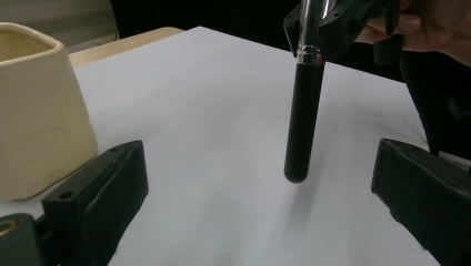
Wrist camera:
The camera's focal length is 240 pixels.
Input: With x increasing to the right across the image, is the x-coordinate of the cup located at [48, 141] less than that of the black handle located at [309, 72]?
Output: yes
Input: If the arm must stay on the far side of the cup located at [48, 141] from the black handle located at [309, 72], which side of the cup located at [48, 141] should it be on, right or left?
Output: left
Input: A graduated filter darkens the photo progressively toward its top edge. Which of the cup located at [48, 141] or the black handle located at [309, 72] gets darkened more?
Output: the black handle
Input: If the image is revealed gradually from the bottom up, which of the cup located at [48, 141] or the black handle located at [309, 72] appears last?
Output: the black handle
